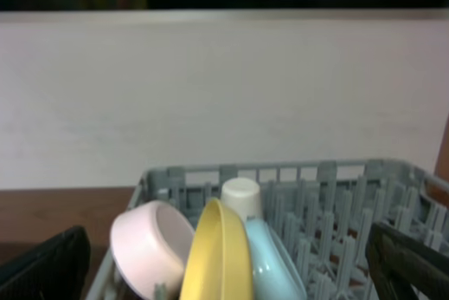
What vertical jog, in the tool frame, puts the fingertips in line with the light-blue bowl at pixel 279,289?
14.4 cm down
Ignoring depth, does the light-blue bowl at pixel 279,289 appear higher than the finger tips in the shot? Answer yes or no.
No
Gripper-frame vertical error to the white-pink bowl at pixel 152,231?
13.6 cm down
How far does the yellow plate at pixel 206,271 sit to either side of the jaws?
1.7 cm left
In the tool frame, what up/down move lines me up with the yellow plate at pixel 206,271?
15.9 cm down
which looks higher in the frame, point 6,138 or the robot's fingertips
Point 6,138
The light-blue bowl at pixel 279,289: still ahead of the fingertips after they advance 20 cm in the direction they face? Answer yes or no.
No
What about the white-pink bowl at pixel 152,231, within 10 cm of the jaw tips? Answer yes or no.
No
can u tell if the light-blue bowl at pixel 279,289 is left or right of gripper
Right
